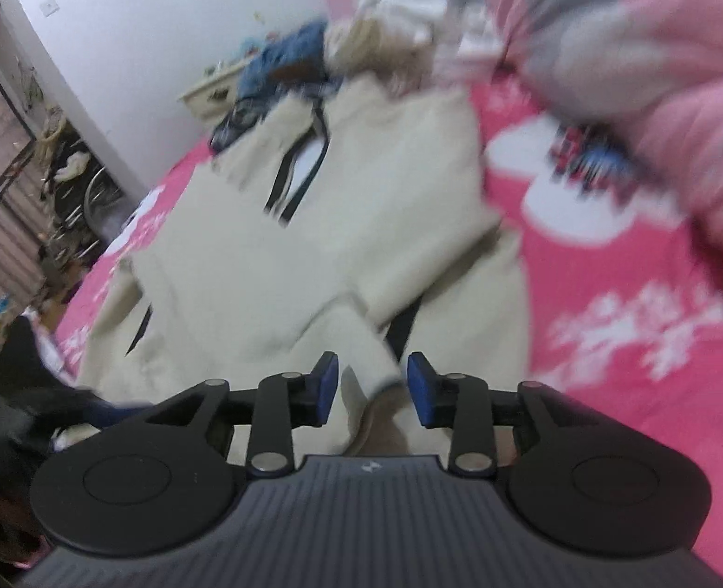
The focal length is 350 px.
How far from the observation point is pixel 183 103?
1.37 metres

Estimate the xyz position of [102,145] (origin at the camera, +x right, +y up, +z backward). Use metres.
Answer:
(-1.215, 0.675, -1.176)

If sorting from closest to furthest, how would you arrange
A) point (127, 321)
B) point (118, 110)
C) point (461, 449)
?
point (461, 449) → point (127, 321) → point (118, 110)

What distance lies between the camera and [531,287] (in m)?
0.21

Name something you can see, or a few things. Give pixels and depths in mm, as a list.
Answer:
- sleeve cuff (378,368): 154 mm
- white wall (132,52): 1047 mm
- cream hooded jacket (318,234): 295 mm
- pink bedsheet (620,317): 168 mm

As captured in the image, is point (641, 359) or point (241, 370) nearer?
point (641, 359)

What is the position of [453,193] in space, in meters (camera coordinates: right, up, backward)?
(0.065, 0.071, -0.233)

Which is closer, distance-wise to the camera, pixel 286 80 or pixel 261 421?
pixel 261 421

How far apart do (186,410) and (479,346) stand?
15.2cm

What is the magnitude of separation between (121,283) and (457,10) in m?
0.60

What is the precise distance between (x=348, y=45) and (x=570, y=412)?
49.9 cm

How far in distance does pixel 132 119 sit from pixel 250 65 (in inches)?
46.39

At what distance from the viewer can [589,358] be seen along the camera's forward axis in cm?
16.4

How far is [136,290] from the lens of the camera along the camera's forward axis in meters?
0.40

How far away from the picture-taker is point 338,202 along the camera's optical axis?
32.0cm

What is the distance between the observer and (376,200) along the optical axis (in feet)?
0.91

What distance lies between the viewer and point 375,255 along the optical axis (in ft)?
0.80

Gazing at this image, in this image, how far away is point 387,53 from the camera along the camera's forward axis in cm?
39.7
